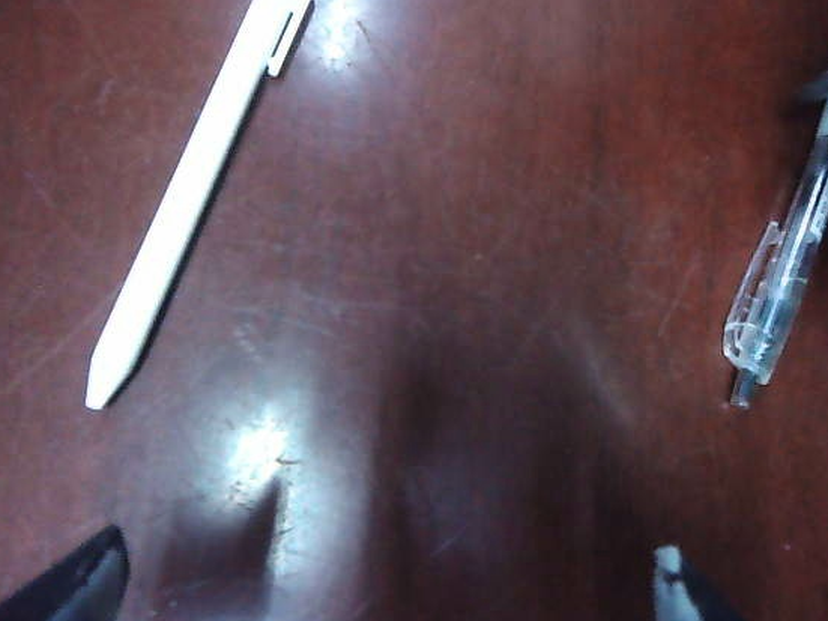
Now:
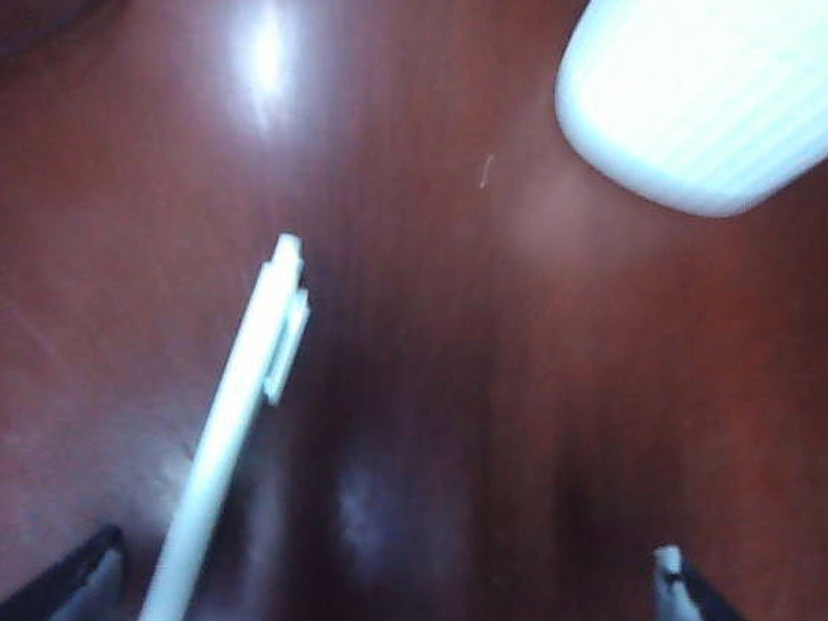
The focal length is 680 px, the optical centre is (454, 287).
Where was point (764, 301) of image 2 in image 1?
[758, 35]
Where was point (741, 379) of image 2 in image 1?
[728, 103]
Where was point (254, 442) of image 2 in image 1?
[248, 118]
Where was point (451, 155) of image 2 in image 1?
out of view
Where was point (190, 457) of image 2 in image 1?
[190, 124]
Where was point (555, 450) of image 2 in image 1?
[532, 151]
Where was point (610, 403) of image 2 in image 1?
[591, 115]
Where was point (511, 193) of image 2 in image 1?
out of view
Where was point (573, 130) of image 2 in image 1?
out of view
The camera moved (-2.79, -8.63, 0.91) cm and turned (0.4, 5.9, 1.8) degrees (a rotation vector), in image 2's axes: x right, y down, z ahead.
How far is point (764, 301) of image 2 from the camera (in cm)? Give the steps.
Same point in image 1: (758, 35)
Lens distortion: small
With the camera's turn undone = (758, 35) rotated by (-0.4, -5.9, -1.8) degrees = (669, 42)
Parallax in y = 42 - 301 = -259 px
Pixels from centre = 42 - 287 = -245 px
Depth = (focal length * move down - pixels from centre * move ahead) / parallax = (680 * (-8.63) - (-245) * 0.91) / (-259) = (-5868.4 - (-222.95)) / (-259) = -5645.45 / (-259) = 21.8 cm
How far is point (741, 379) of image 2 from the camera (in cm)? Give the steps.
Same point in image 1: (728, 103)
Lens distortion: small
With the camera's turn undone = (728, 103) rotated by (-0.4, -5.9, -1.8) degrees = (644, 107)
Parallax in y = 107 - 379 = -272 px
Pixels from centre = 107 - 287 = -180 px
Depth = (focal length * move down - pixels from centre * move ahead) / parallax = (680 * (-8.63) - (-180) * 0.91) / (-272) = (-5868.4 - (-163.8)) / (-272) = -5704.6 / (-272) = 21.0 cm
